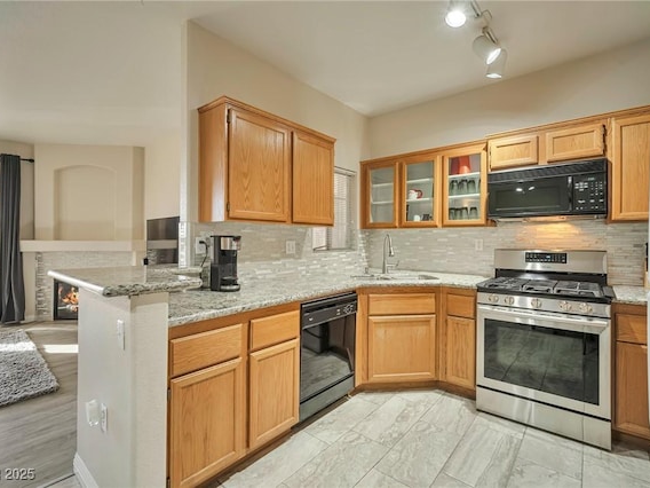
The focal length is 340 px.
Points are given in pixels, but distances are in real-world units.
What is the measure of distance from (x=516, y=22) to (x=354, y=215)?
2.15 m

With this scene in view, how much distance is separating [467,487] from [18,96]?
5220 mm

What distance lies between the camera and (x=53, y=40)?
2.58m

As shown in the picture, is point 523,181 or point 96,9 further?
point 523,181

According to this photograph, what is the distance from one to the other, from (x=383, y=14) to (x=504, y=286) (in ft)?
6.66

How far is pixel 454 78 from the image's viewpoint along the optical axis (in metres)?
2.96

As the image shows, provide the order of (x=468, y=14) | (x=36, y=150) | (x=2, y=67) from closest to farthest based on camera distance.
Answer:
(x=468, y=14) → (x=2, y=67) → (x=36, y=150)

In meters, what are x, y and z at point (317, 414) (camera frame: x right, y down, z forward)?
(-0.05, 1.22, 2.41)

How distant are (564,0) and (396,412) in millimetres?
2903

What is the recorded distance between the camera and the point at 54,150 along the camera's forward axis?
5452 mm

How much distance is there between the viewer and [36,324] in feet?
17.0

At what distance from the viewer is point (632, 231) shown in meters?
2.45

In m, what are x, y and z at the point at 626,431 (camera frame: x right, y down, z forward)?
(1.83, 1.14, 1.97)

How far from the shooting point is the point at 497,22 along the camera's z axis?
2.21 meters

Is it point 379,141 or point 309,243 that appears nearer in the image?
point 309,243

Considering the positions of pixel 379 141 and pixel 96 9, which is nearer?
pixel 96 9

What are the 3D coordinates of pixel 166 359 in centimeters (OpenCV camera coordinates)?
(-66, 48, 142)

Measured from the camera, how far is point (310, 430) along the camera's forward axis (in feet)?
7.26

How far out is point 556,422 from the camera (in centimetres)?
213

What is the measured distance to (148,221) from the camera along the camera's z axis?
5.45 meters

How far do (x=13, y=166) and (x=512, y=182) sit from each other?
6.67 metres

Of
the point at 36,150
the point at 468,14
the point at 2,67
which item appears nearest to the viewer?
the point at 468,14

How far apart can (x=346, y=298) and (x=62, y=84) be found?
11.3ft
